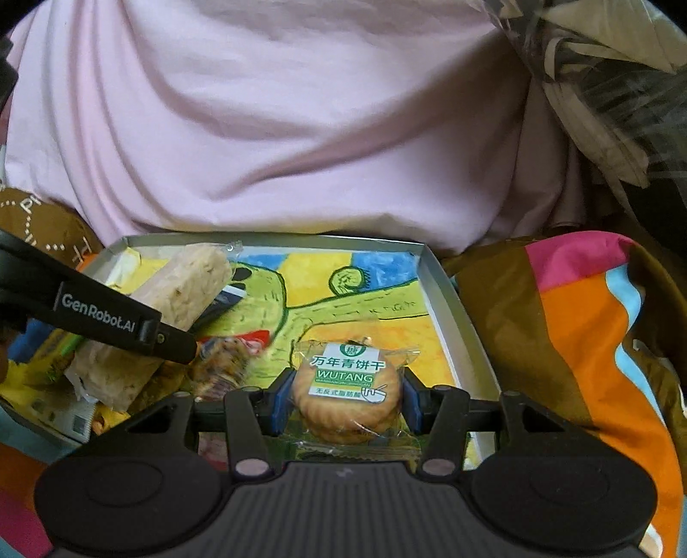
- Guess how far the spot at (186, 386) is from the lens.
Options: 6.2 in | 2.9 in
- 6.2 in
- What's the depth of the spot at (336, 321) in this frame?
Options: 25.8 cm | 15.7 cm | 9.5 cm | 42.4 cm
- 25.8 cm
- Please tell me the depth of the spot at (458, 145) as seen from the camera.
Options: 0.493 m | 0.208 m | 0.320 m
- 0.320 m
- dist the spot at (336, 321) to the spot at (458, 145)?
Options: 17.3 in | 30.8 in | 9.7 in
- 9.7 in
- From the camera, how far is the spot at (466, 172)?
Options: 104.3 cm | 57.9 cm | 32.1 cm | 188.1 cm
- 32.1 cm
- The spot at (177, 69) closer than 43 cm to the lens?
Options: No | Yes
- Yes
